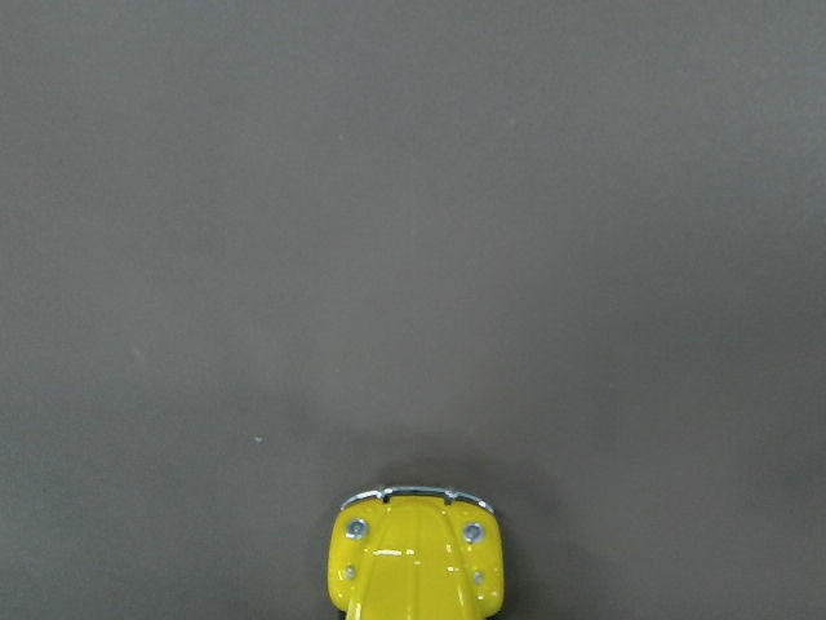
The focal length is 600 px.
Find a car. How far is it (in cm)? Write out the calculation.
Position in the image: (414, 549)
Edge pixels: (329, 552), (501, 552)
Apparent size = 501 - 329 = 172 px
True size: about 4.6 cm
Depth = focal length * true size / apparent size = 600 * 4.6 / 172 = 16.0 cm
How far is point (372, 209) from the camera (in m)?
0.171
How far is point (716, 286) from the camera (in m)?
0.169
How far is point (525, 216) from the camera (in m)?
0.169
